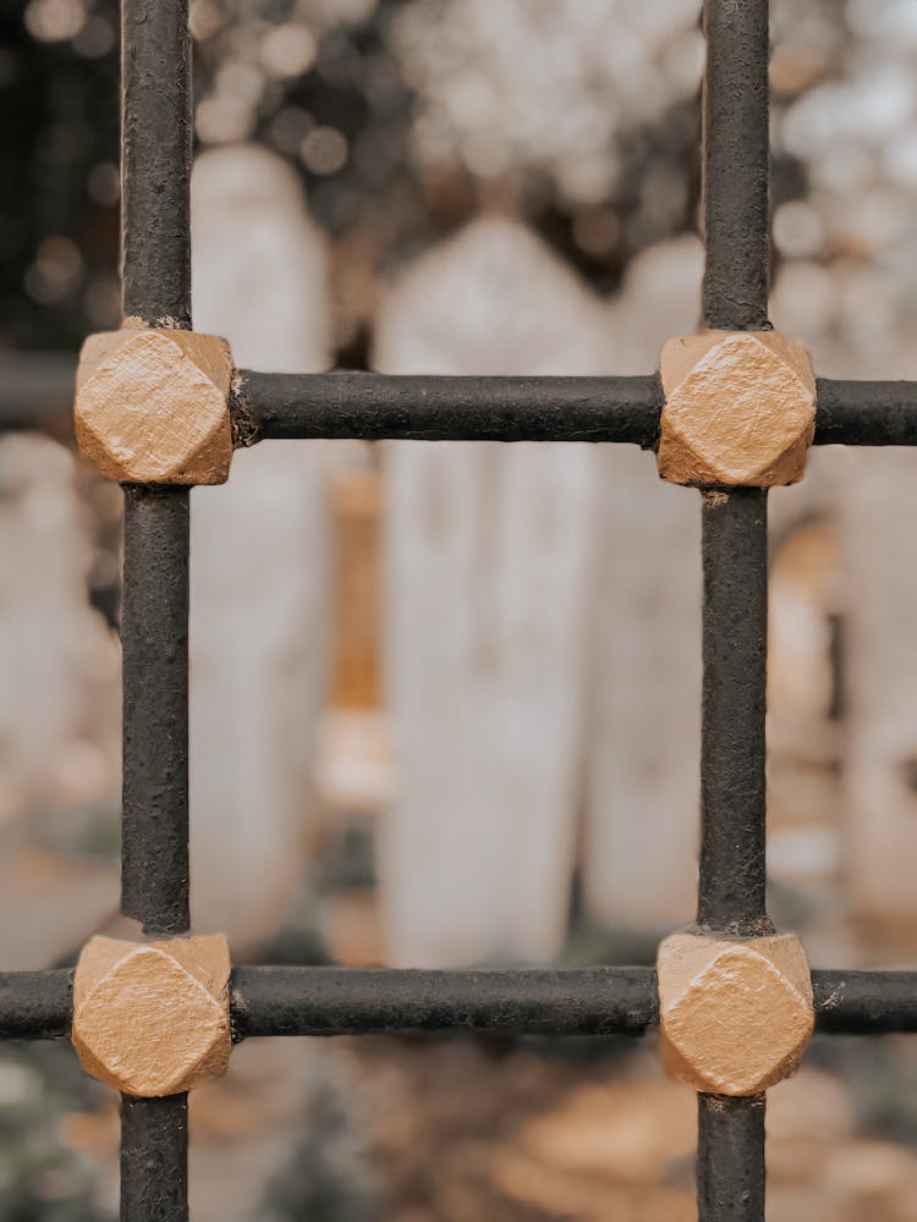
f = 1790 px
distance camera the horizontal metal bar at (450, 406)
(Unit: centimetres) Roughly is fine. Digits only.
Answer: 59
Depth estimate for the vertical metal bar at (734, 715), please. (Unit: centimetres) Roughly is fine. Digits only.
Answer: 59
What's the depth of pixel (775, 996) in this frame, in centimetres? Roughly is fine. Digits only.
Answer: 58
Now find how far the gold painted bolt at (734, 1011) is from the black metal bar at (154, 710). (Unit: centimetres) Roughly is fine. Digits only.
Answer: 21
